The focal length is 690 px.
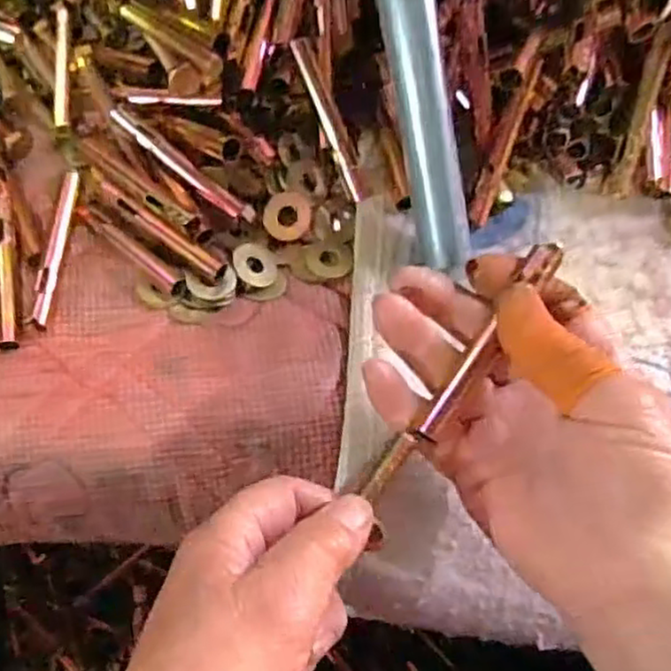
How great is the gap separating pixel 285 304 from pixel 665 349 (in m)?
0.182

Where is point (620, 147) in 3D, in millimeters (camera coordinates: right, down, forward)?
(140, -92, 402)

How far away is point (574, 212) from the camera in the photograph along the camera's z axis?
0.410m

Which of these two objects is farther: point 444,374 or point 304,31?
point 304,31

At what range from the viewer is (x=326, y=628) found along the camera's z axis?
0.233m

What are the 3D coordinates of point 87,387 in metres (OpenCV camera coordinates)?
(-0.117, 0.025, 0.311)

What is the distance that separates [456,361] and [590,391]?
0.050 m

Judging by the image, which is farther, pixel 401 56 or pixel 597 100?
pixel 597 100

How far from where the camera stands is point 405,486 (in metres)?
0.312

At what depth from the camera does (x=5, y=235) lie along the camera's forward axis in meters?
0.329

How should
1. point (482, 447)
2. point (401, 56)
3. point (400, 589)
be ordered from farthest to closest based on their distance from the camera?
1. point (401, 56)
2. point (400, 589)
3. point (482, 447)

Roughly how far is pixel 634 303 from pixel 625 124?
93mm

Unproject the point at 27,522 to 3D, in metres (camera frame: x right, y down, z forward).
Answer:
(-0.150, 0.091, 0.309)

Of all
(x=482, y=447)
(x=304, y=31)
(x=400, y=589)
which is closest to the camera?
(x=482, y=447)

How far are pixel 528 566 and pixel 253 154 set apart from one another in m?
0.246

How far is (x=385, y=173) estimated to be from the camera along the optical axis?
1.306ft

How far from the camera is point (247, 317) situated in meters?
0.349

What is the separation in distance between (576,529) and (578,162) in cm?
22.7

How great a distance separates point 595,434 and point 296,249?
0.624 feet

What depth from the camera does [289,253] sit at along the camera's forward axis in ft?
1.231

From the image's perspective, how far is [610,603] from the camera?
0.773 ft

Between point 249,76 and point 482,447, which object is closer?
point 482,447

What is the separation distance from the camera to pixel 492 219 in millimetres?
399
